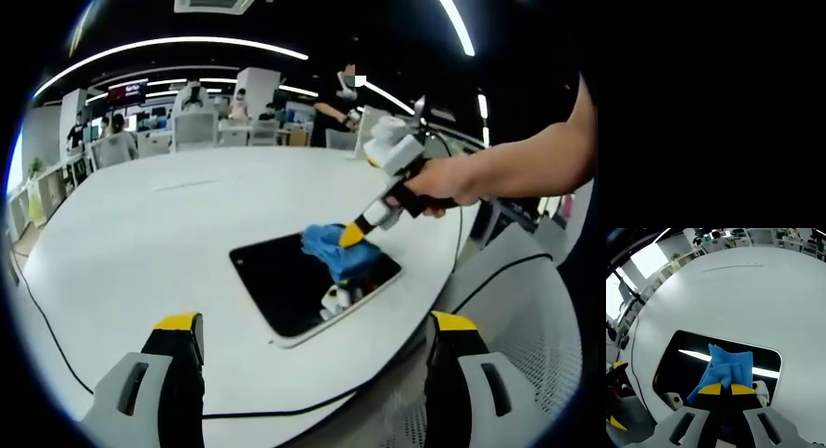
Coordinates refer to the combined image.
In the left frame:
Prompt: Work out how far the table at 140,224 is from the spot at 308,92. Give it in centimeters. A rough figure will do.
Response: About 652 centimeters

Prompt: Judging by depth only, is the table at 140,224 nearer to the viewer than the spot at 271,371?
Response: No

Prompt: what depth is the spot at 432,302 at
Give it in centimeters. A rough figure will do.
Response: About 24 centimeters

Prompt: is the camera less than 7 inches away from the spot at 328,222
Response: No

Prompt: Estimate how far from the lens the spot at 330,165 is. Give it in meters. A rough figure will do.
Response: About 0.92 meters

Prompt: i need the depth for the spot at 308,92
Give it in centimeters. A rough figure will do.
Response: About 521 centimeters

